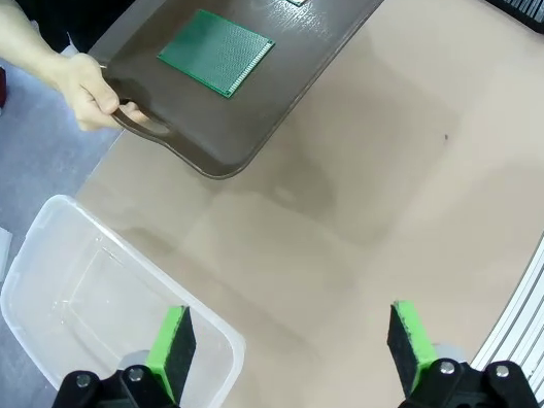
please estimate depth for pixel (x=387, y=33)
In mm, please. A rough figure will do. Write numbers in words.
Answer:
Five hundred fourteen millimetres
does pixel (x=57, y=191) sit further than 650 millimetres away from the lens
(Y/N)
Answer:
Y
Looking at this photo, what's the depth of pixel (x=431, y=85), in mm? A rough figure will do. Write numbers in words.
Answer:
Four hundred eighty millimetres
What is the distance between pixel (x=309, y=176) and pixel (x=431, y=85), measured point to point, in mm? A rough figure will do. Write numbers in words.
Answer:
Two hundred twenty-four millimetres
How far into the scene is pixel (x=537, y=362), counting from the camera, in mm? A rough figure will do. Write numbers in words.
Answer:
Four hundred sixty-six millimetres
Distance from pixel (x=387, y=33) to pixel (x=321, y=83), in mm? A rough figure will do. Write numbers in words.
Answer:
One hundred forty-one millimetres
